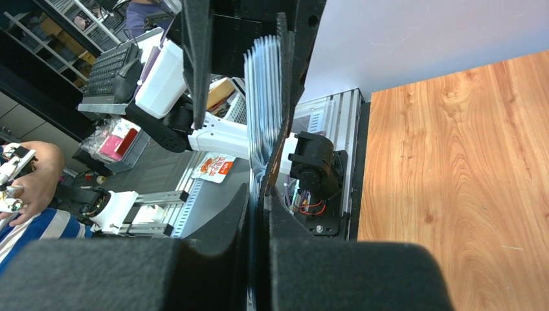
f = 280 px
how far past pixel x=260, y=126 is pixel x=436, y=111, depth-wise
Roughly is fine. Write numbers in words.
forty-three centimetres

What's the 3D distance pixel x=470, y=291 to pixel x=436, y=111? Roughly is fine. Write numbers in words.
thirty-four centimetres

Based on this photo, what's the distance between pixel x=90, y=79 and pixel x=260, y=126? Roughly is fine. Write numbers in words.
eighty-seven centimetres

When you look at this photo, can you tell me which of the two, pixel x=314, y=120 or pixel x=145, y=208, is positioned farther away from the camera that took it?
pixel x=145, y=208

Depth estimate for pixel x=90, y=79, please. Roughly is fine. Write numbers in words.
eighty centimetres

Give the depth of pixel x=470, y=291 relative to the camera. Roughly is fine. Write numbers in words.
thirty-six centimetres

